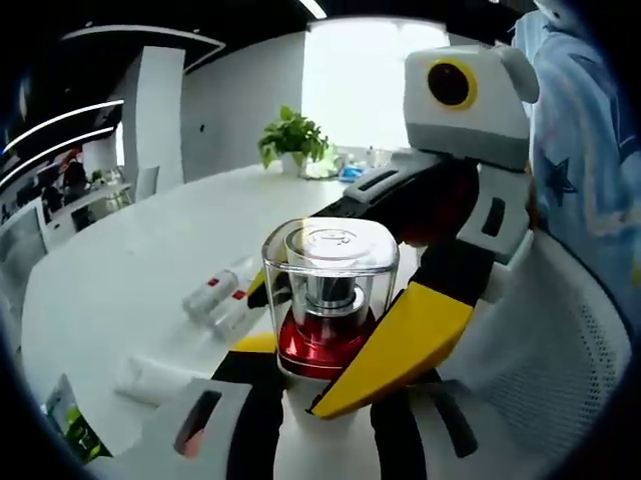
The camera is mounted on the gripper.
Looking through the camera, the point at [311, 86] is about 2.091 m away.
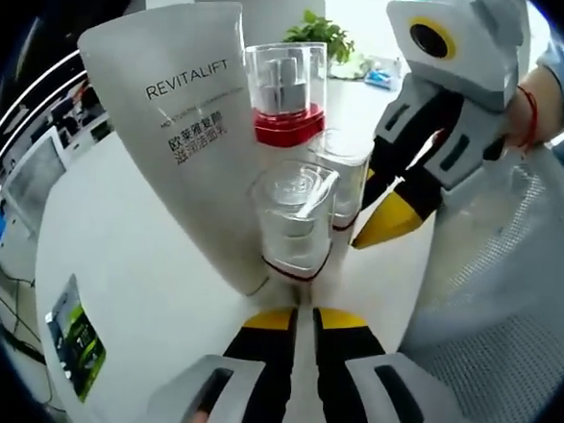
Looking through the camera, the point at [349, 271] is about 0.167 m away.
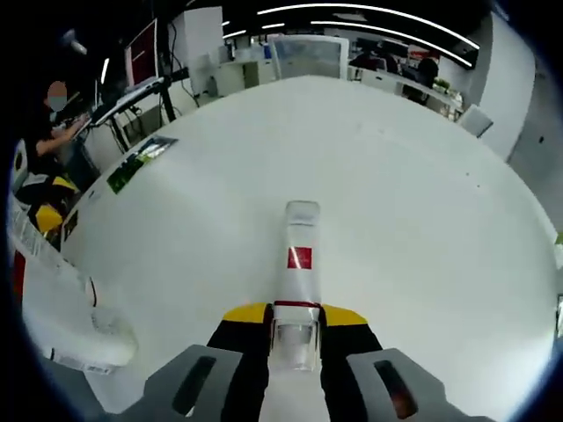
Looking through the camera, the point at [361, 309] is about 0.120 m away.
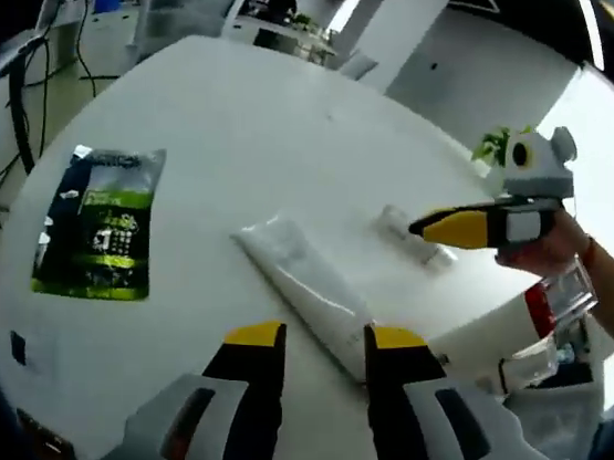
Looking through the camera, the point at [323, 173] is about 0.296 m away.
